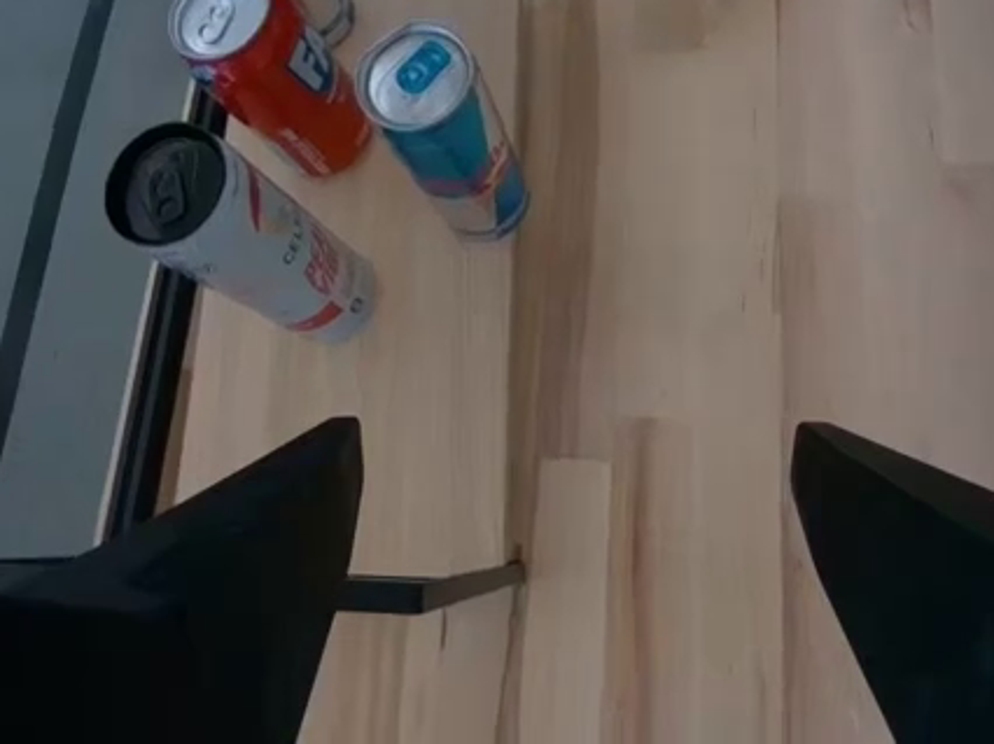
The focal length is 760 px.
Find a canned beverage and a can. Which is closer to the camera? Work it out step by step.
Canned beverage: pixel (246, 40), depth ≈ 35.8 cm
Can: pixel (199, 208), depth ≈ 30.0 cm
Depths: 30.0 < 35.8
Closer to the camera: can
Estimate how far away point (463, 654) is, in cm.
42.4
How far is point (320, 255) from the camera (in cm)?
37.5
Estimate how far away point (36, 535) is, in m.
1.473
